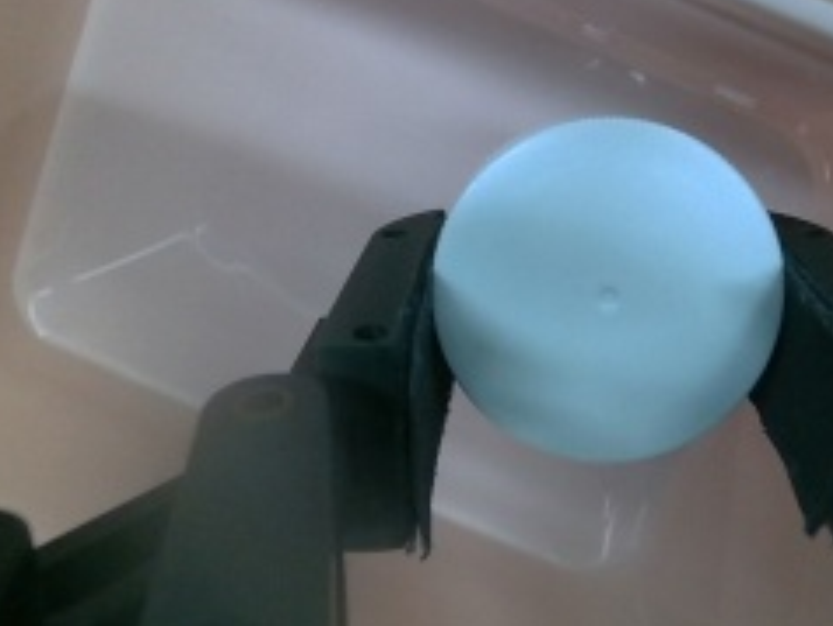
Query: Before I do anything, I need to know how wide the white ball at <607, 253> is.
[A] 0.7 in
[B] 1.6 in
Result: [B] 1.6 in
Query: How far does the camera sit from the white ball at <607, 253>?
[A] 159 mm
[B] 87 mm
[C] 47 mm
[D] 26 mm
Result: [B] 87 mm
